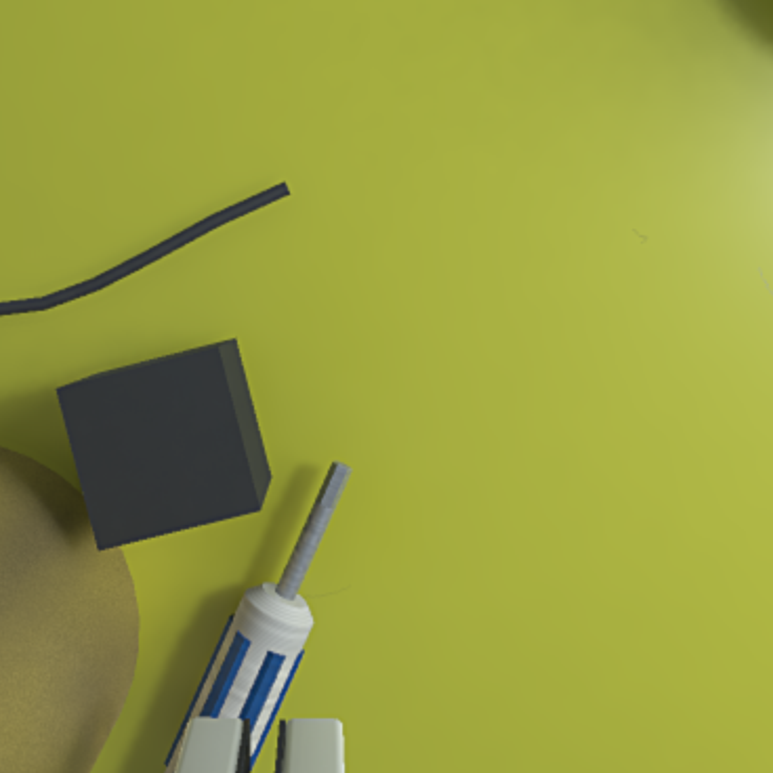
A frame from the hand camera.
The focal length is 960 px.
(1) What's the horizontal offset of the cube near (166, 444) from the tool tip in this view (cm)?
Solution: 2.2 cm to the left.
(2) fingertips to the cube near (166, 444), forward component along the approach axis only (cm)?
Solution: 3.5 cm more.
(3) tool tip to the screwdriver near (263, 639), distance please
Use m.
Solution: Estimated at 0.049 m.
